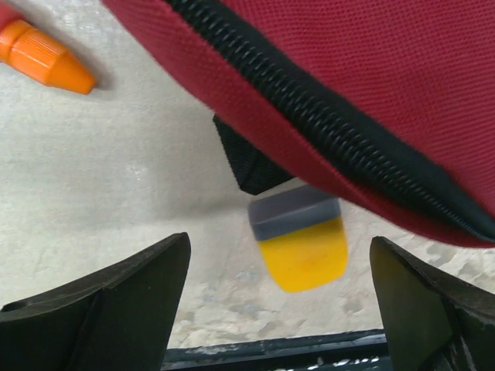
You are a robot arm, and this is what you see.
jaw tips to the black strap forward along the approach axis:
0.032 meters.
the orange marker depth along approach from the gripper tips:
0.029 meters.
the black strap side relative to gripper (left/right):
Left.
